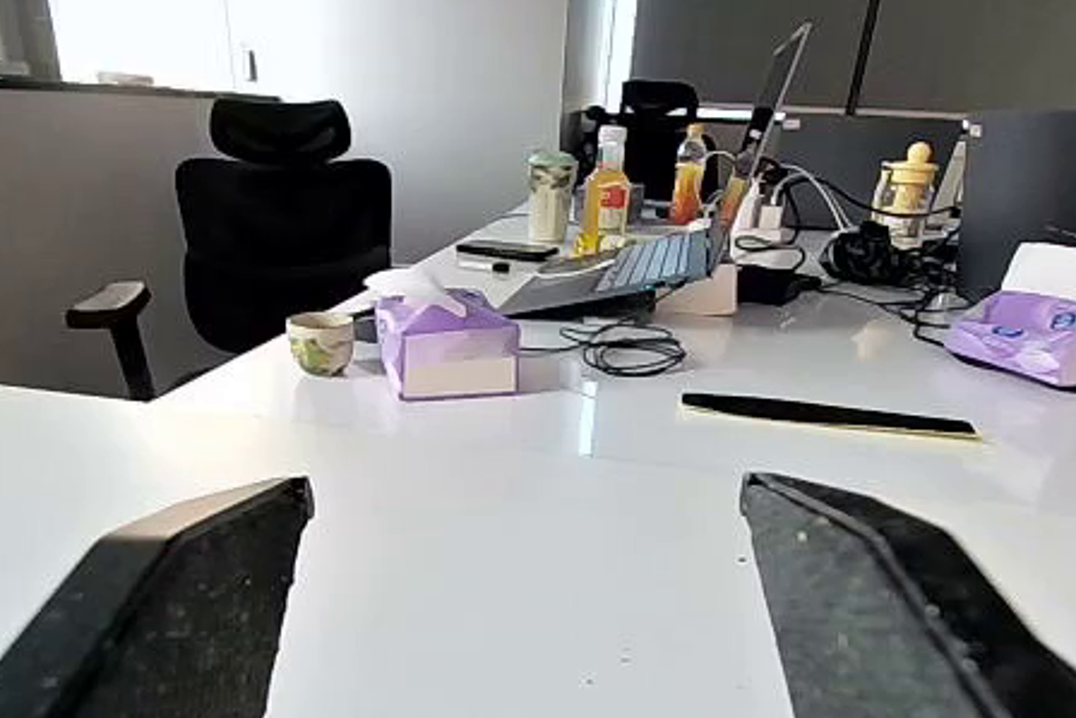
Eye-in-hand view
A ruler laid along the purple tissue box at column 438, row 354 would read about 10.7 cm.
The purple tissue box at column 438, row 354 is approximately 6.6 cm in width.
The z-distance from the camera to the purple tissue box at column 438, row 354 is 55.1 cm.
